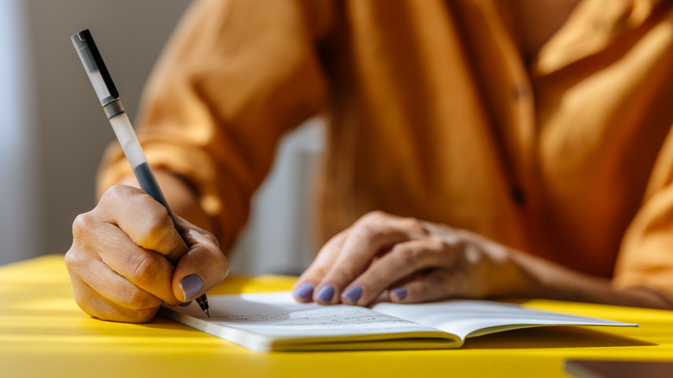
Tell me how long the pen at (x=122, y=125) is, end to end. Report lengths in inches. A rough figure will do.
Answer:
I'd say 6 in.
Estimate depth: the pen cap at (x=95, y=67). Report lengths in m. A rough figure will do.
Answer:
Estimated at 0.43 m.
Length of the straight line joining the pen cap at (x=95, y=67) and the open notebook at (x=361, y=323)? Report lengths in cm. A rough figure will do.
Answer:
approx 17 cm
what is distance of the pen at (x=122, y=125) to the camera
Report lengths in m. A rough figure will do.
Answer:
0.44 m, roughly.
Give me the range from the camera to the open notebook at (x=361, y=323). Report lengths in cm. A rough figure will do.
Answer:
42 cm or so.
